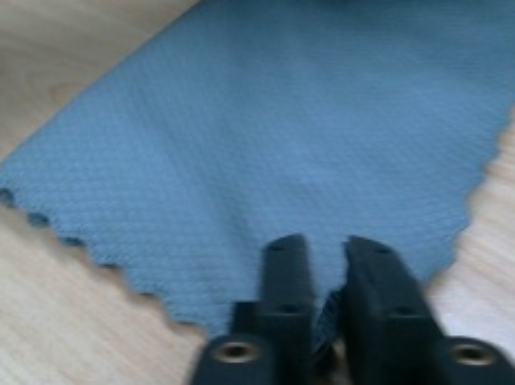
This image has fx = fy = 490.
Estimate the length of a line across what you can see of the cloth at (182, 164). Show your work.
True size: about 14.1 cm
Edges: (3, 164), (484, 164)
Size in the image = 484 - 3 = 481 px
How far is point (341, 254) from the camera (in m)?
0.117
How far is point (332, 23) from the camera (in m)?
0.186
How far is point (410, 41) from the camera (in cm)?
17.8
